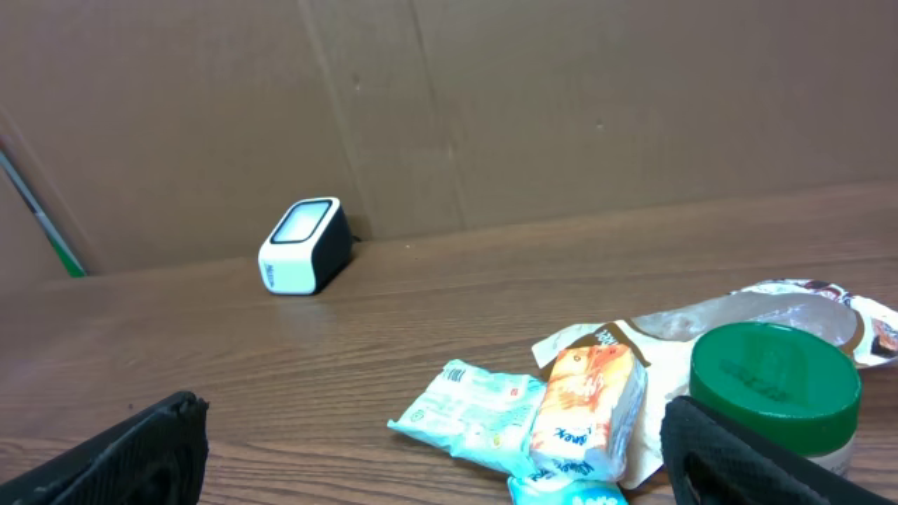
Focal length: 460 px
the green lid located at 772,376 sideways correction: 15.0 centimetres to the right
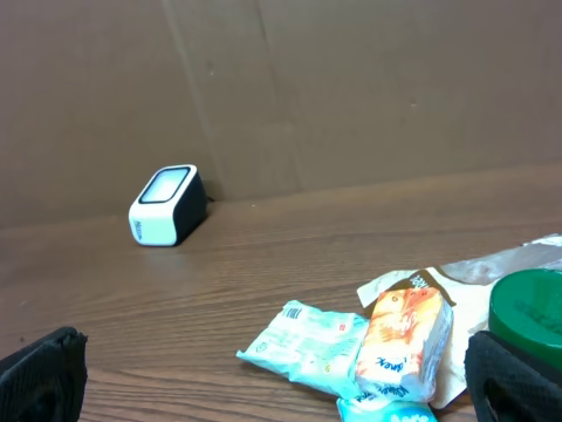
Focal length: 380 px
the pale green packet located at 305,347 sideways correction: 1.5 centimetres to the right
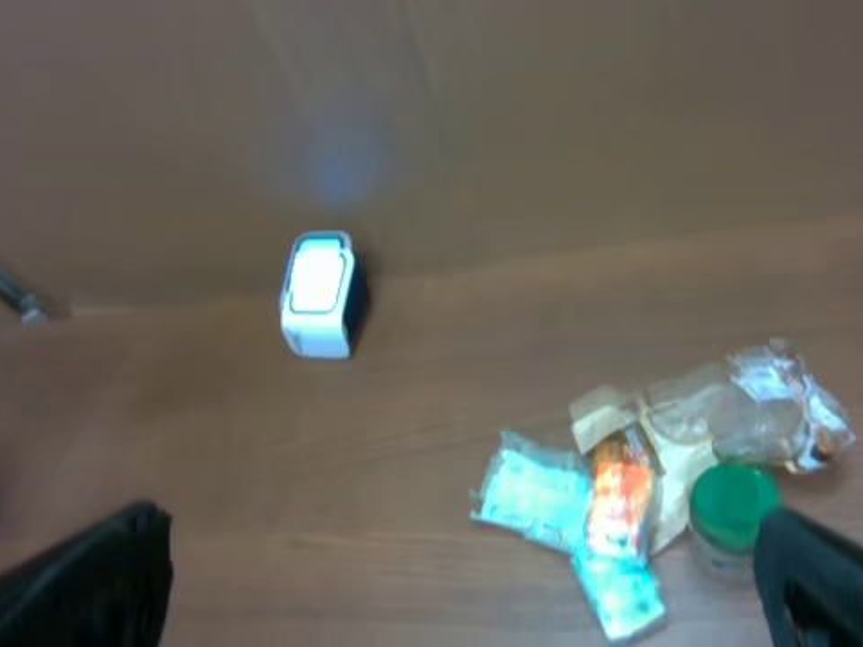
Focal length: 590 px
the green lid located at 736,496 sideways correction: 19.4 centimetres to the right
